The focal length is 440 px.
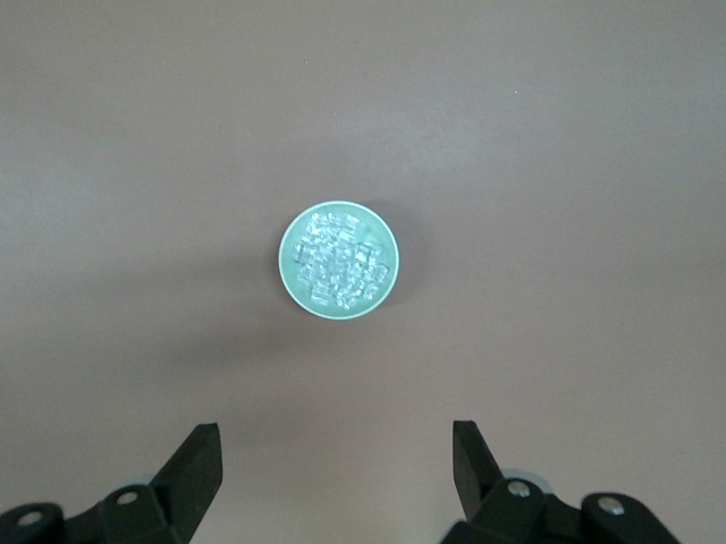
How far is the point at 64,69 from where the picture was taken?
0.497m

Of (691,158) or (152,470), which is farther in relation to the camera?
(152,470)

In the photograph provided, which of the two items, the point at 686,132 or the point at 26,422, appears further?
the point at 26,422

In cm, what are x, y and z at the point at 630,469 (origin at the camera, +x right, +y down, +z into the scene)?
(37.2, 27.6, 61.2)

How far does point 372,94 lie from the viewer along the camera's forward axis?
0.510m

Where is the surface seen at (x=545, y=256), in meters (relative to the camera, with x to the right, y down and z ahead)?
(0.226, -0.022, 0.550)

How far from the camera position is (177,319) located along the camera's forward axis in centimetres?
55.4

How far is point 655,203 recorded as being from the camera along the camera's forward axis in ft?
1.776

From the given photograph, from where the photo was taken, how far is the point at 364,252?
0.523 metres

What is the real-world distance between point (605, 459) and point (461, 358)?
0.852ft

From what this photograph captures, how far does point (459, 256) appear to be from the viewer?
548 millimetres

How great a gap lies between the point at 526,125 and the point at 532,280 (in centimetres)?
19.0

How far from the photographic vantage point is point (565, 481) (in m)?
0.612

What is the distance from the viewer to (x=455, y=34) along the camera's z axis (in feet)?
1.641

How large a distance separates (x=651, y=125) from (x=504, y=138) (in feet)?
0.590

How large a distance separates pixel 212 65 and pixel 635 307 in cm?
60.2

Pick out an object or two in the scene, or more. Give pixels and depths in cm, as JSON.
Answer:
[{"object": "bowl", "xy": [286, 266], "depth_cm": 50.3}, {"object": "ice", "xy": [338, 256], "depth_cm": 52.1}]
